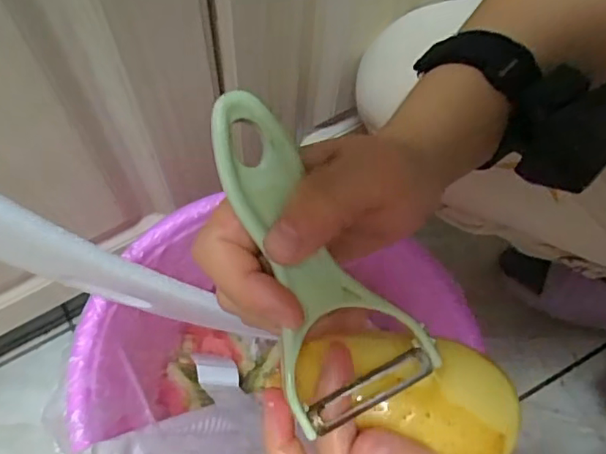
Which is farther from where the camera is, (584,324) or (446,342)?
(584,324)

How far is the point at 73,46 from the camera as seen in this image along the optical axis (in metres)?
0.28

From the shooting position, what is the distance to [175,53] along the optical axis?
0.35 m

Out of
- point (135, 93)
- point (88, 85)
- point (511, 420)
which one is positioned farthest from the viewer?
point (135, 93)

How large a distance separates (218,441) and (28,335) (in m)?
0.35

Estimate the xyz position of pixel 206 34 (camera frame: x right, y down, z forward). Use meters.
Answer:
(-0.064, -0.126, 0.352)

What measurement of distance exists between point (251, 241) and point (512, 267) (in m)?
0.51

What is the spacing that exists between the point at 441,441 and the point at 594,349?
487mm

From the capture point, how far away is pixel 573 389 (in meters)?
0.62

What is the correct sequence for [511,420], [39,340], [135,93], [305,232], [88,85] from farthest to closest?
[39,340]
[135,93]
[88,85]
[511,420]
[305,232]

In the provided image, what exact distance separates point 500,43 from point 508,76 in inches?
0.77

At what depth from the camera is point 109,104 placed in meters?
0.34

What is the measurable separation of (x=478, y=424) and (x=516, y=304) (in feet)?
1.51

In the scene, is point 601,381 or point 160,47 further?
point 601,381

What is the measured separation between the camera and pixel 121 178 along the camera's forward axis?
414mm

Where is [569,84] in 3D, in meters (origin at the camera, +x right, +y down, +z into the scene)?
(0.123, -0.067, 0.277)

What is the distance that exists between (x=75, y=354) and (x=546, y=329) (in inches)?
19.92

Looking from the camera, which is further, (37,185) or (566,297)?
(566,297)

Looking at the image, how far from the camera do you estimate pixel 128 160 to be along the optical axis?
1.322ft

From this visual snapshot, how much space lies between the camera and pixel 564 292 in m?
0.64

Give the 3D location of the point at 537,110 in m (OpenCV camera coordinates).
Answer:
(0.110, -0.056, 0.280)

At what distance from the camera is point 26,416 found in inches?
22.20

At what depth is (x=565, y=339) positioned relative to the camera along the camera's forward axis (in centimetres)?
63.4
